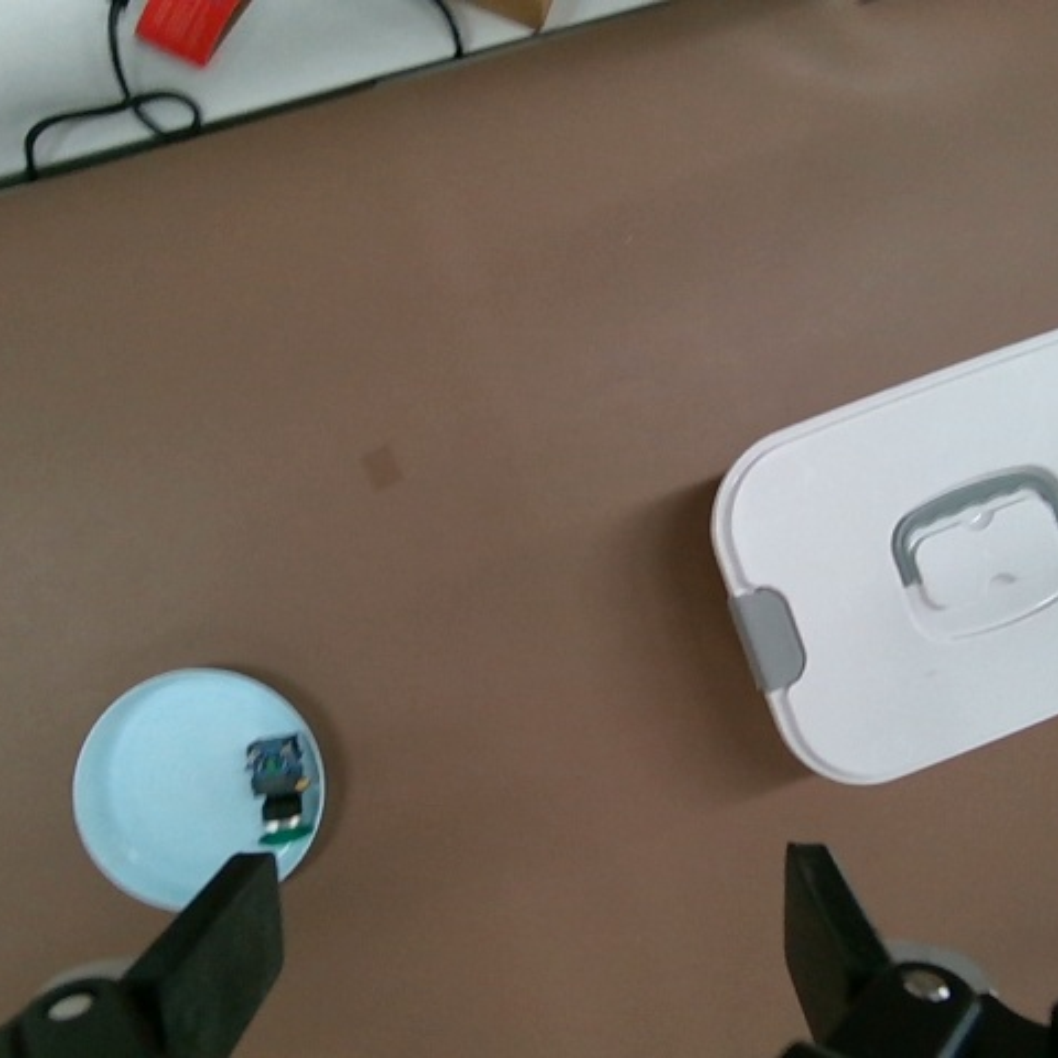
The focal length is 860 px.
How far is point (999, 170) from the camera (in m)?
0.704
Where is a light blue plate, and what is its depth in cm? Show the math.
Position in the image: (166, 803)
Edges: (75, 820), (316, 748)
Span in the image = √((316 − 75)² + (820 − 748)²) = 252 px
Actual span ≈ 18.5 cm
Depth = focal length × actual span ÷ span in the image = 860 × 18.5 ÷ 252 = 63.1 cm
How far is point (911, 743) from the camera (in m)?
0.552
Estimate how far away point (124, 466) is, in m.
0.651
